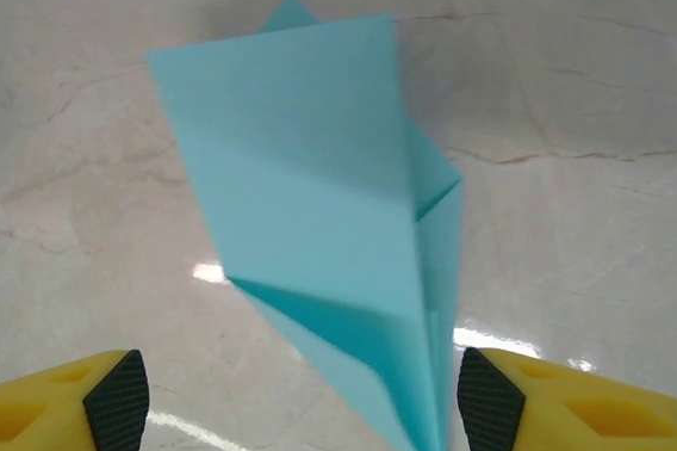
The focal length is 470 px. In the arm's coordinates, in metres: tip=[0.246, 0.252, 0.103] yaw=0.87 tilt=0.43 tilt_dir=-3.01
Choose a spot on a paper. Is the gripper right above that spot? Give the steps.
Paper: at (330, 203)
Spot straight below the gripper: (370, 263)
Offset right in the image: about -0.013 m
Offset up in the image: about 0.020 m
Image right, in the arm's axes = (cos(yaw), sin(yaw)) = (cos(0.87), sin(0.87)) = (0.645, 0.764)
Image up, in the arm's axes = (-sin(yaw), cos(yaw)) = (-0.764, 0.645)
Move = offset right * image right + offset up * image up = -0.013 * (0.645, 0.764) + 0.020 * (-0.764, 0.645) = (-0.024, 0.003) m
Goal = tip + move = (0.246, 0.252) + (-0.024, 0.003) = (0.222, 0.255) m
Length of the move = sqrt((-0.024)^2 + 0.003^2) = 0.024 m
Lined up (within 0.02 m)? 0.024 >= 0.02, so no
